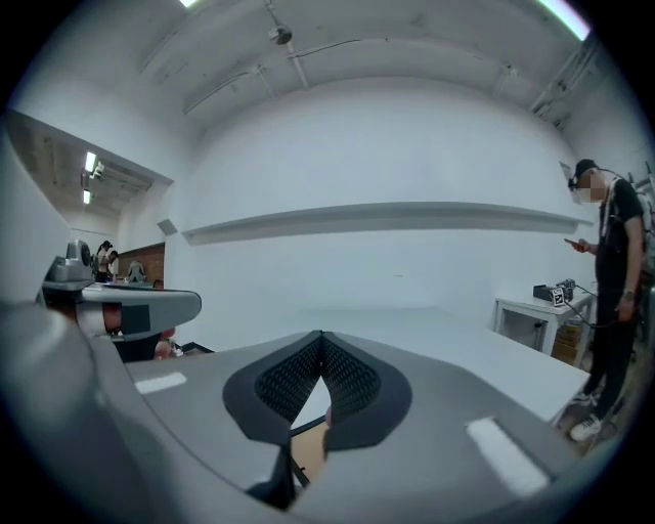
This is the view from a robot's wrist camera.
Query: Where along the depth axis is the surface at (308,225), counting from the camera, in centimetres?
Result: 114.3 cm, roughly.
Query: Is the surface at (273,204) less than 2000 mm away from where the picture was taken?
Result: yes
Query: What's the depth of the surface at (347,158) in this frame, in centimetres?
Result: Roughly 98.6 cm.
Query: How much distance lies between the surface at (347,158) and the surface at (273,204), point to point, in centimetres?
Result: Roughly 63.6 cm.
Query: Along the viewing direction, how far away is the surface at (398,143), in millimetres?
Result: Around 907 mm.
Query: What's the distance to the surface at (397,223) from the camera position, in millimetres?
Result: The camera is 1002 mm from the surface at (397,223).
